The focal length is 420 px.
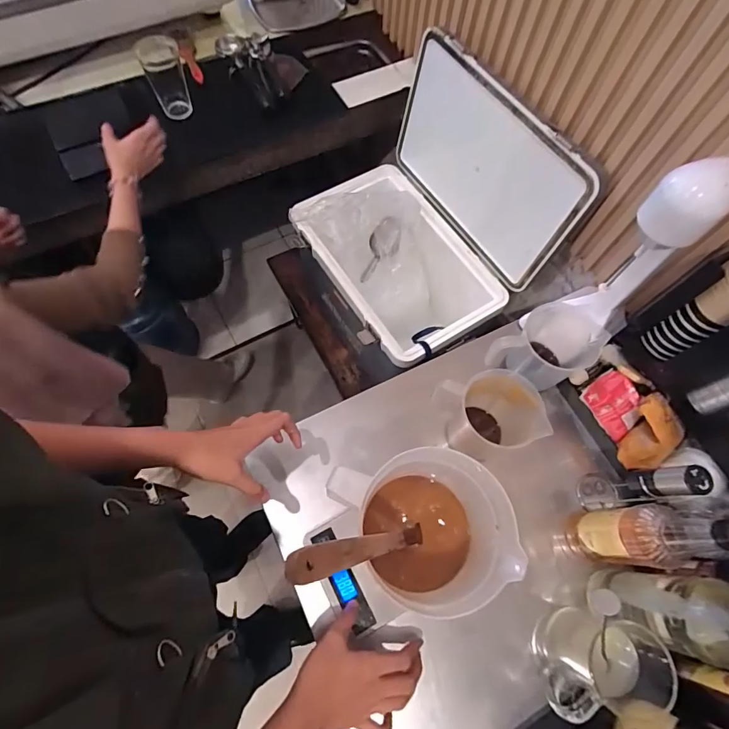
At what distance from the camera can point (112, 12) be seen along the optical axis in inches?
32.73

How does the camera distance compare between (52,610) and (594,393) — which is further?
(594,393)

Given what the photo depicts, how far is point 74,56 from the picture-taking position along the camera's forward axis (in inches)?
34.45

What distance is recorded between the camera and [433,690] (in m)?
0.583

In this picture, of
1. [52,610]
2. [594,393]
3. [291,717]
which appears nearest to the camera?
[52,610]

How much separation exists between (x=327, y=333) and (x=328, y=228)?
372 mm

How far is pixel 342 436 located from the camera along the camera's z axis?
0.715m

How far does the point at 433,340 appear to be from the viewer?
2.928 ft

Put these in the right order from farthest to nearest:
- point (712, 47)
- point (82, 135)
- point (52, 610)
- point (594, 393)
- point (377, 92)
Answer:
point (377, 92) → point (82, 135) → point (594, 393) → point (712, 47) → point (52, 610)

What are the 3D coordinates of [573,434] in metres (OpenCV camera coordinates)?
(0.357, 0.120, 0.715)

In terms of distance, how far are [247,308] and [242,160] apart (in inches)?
31.73

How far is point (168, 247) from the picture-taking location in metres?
1.267

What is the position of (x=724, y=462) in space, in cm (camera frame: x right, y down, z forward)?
(53.7, 14.6, 62.2)

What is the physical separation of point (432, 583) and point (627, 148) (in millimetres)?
696

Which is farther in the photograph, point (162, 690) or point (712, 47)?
point (712, 47)

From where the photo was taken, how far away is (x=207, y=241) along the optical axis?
1420 mm

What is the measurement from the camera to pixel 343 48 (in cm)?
107.3

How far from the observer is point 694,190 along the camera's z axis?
1.533 ft

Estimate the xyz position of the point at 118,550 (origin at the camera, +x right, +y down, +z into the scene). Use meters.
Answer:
(-0.206, 0.155, 0.348)

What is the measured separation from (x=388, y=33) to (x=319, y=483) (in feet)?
3.674

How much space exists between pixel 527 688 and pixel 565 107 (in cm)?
89.9

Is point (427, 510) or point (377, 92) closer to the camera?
point (427, 510)

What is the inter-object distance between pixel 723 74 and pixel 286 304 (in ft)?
4.571
